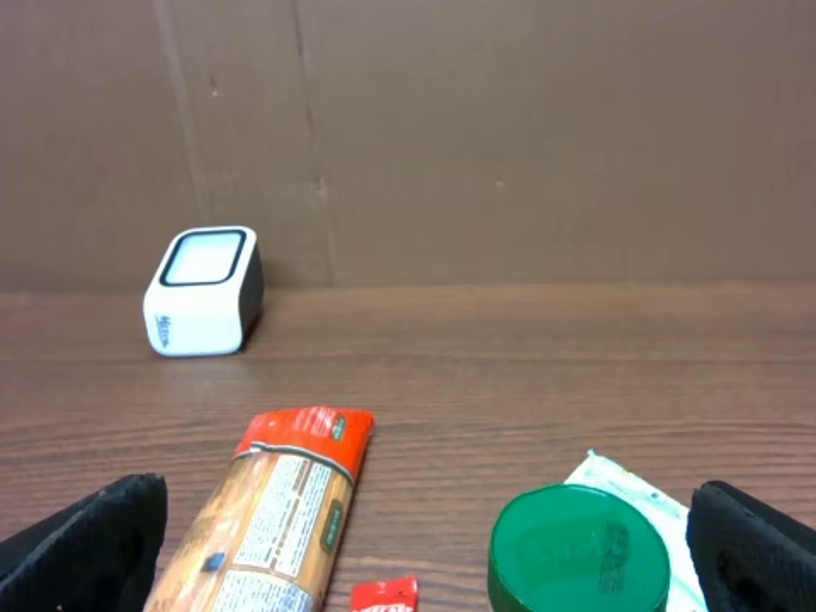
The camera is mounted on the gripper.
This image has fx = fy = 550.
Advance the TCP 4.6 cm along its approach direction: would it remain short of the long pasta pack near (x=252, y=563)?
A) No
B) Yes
B
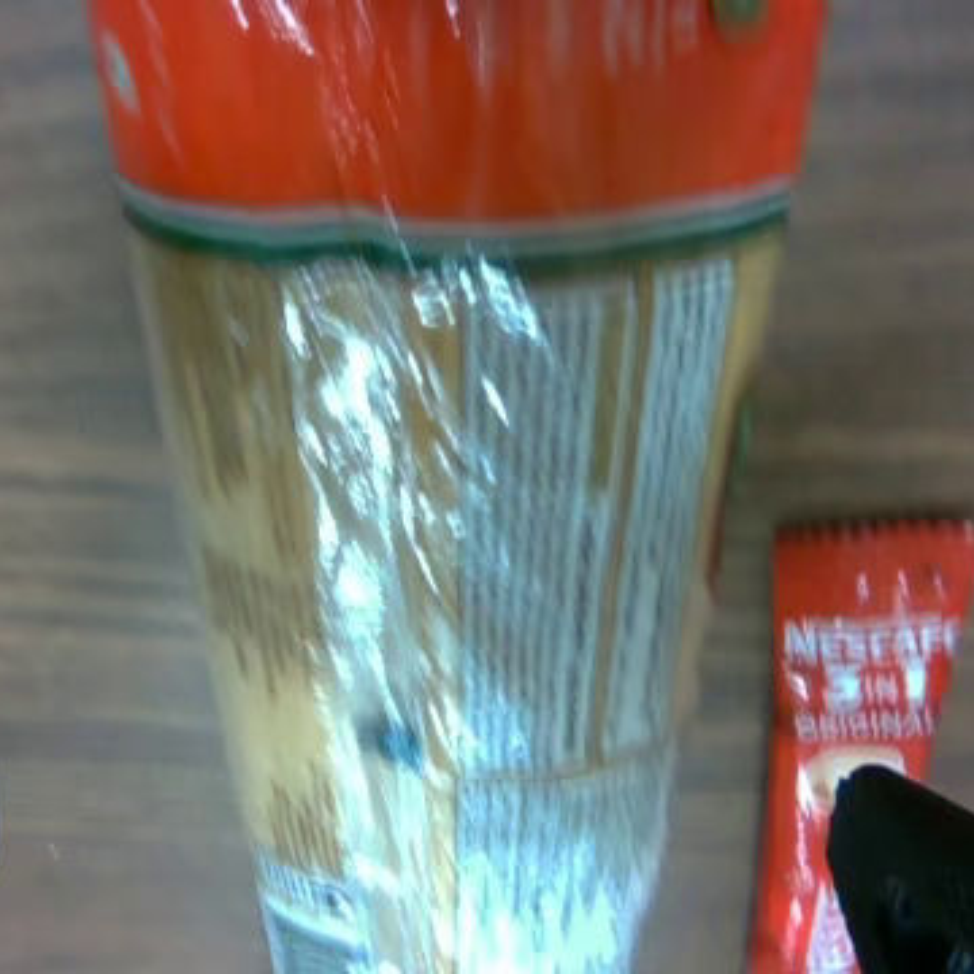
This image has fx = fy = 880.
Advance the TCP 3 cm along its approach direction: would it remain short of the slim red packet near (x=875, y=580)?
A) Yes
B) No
A
